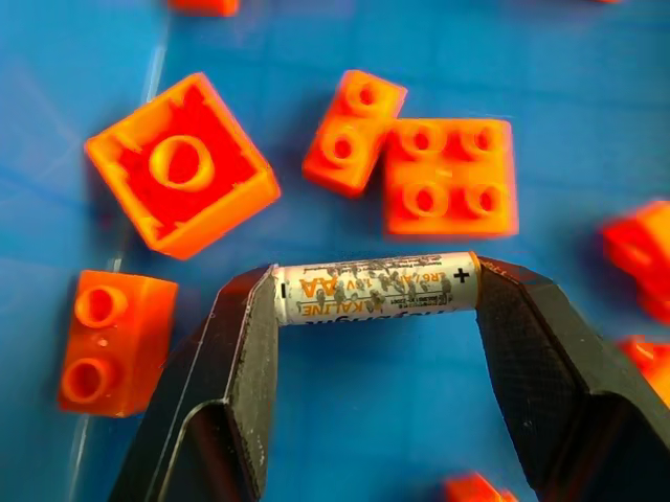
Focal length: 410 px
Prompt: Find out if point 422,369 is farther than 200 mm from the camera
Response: Nope

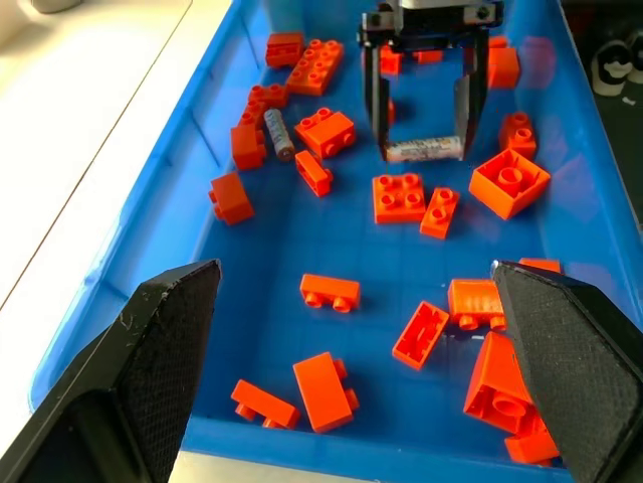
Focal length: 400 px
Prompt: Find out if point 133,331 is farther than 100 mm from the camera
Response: Nope

